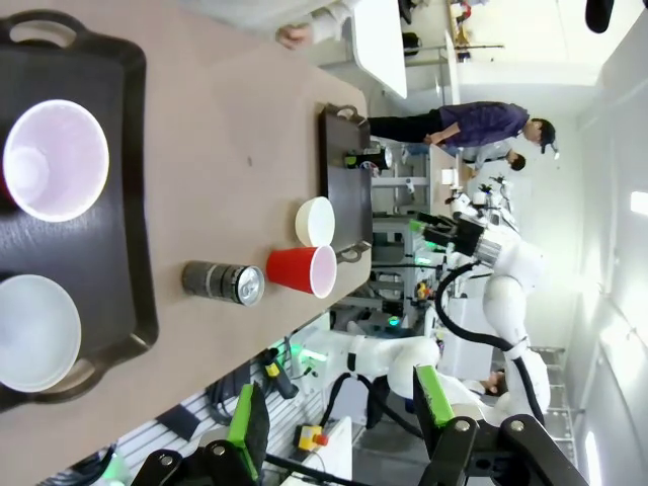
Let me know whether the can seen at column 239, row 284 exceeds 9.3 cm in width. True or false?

False.

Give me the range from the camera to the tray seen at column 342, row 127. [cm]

It's about 100.6 cm away.

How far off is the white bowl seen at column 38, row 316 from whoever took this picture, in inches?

I'd say 12.5 in.

